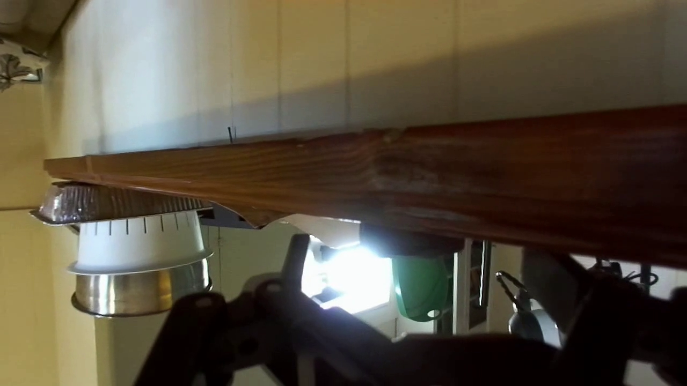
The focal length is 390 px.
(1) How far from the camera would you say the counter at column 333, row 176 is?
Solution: around 6.6 inches
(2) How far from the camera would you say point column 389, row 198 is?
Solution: around 5.8 inches
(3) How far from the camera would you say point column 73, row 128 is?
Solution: around 39.1 inches
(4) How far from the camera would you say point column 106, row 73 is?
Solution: around 28.7 inches
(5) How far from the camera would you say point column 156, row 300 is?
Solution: around 27.7 inches
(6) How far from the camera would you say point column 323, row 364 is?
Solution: around 3.7 inches
